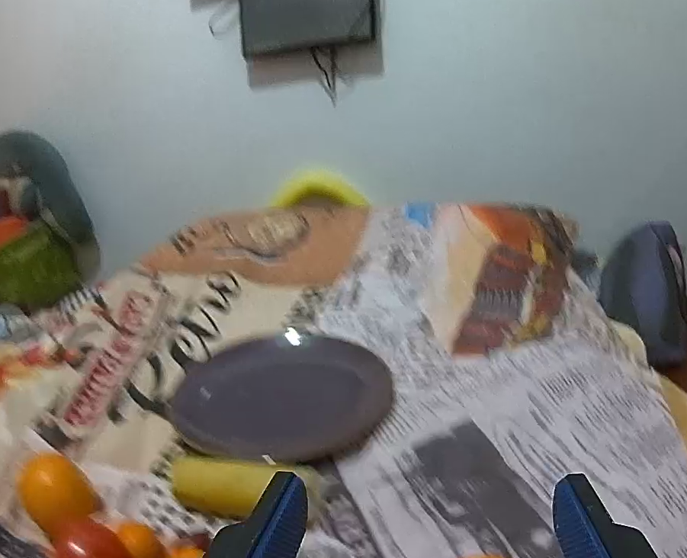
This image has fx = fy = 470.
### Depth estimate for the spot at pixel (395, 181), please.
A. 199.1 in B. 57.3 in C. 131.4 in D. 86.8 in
B.

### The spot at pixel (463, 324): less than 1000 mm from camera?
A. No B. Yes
B.

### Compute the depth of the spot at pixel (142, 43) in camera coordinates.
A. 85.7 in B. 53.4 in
B.

